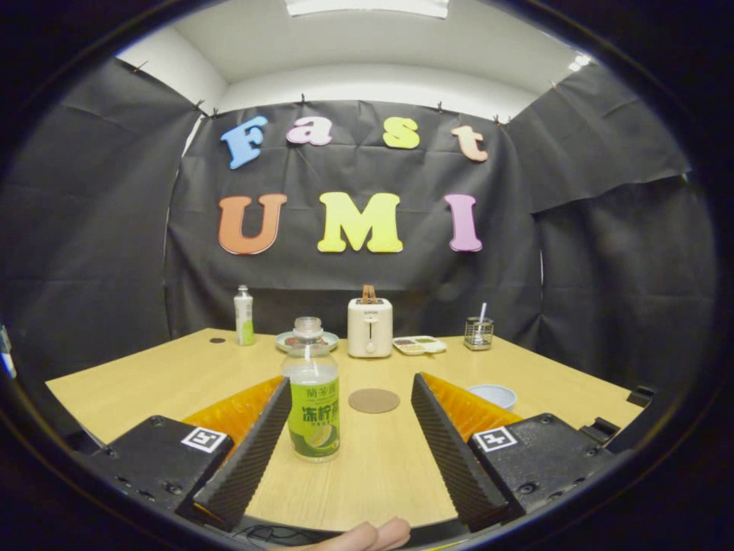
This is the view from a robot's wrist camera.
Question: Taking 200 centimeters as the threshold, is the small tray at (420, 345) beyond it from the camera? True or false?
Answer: False

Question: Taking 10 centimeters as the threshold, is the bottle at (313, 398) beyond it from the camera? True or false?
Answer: True

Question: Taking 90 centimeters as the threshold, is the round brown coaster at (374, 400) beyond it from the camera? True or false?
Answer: False

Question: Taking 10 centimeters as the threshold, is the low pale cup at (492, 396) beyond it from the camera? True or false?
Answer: True

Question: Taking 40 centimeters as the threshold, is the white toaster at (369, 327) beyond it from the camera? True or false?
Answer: True

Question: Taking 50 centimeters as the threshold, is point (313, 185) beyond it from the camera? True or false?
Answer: True

